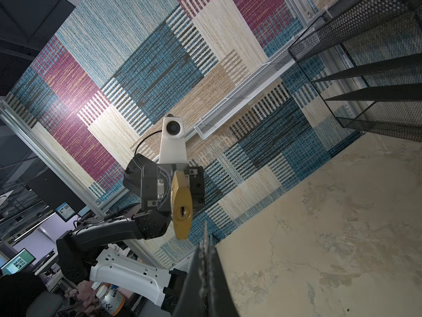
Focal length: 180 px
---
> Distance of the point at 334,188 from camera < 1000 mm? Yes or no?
yes
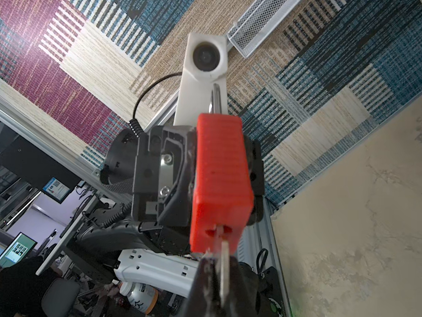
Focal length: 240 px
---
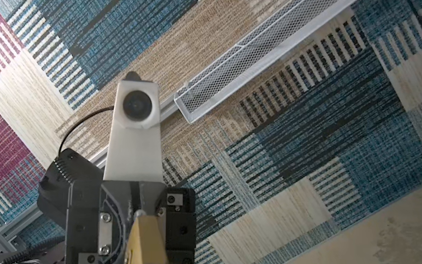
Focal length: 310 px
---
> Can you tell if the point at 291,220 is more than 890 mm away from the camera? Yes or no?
no
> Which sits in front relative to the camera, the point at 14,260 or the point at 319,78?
the point at 14,260
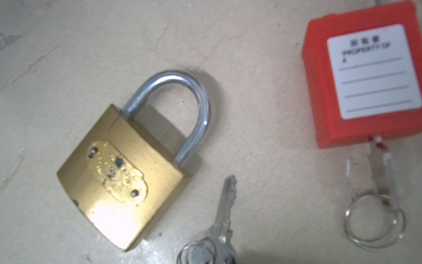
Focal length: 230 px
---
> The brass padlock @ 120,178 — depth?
97 mm
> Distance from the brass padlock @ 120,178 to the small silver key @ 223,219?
47 mm
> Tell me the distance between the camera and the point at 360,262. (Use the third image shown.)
552 mm
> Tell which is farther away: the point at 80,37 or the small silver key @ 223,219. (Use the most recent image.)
the point at 80,37
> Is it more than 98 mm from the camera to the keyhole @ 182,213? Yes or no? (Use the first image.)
yes
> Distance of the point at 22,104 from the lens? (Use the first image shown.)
647 mm
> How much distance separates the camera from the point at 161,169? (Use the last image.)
95 mm
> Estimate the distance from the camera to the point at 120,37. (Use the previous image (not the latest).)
613 mm
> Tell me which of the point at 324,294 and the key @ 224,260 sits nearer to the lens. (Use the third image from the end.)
the key @ 224,260
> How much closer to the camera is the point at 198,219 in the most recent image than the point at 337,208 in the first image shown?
384 mm
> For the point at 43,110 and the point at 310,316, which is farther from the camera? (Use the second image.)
the point at 43,110
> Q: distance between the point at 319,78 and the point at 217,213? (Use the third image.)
332 mm
